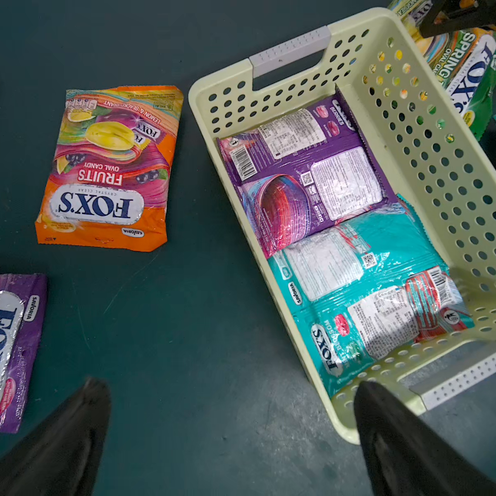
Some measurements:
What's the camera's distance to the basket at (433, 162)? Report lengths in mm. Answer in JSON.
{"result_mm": 272}
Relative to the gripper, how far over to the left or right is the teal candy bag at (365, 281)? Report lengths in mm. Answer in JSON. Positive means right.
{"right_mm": 125}
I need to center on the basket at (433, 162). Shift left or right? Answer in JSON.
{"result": "right"}
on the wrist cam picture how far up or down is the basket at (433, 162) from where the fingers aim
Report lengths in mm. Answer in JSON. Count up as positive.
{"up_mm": 29}
